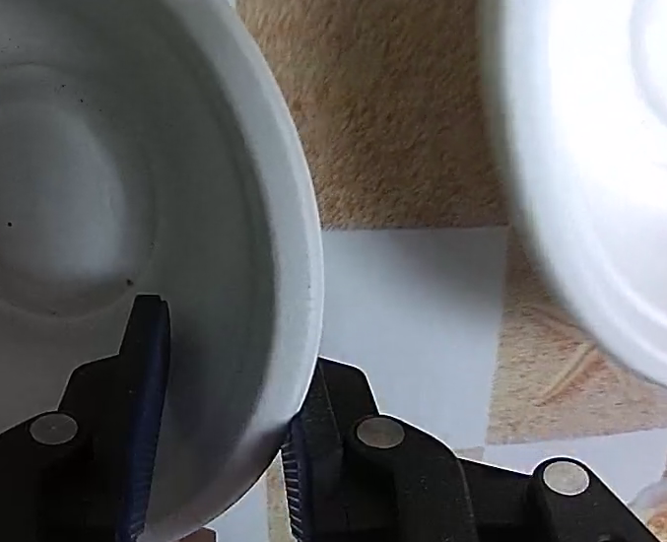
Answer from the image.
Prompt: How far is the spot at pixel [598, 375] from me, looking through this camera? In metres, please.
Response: About 0.142m.

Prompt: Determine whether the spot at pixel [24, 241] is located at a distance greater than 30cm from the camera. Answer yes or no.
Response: no

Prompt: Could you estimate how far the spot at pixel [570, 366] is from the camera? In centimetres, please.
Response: Close to 14.1cm.

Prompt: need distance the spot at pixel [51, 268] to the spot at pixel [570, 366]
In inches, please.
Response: Around 4.9in.

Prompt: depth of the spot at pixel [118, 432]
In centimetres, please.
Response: Somewhere near 8.0cm.

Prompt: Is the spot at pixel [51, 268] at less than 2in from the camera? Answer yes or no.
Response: no

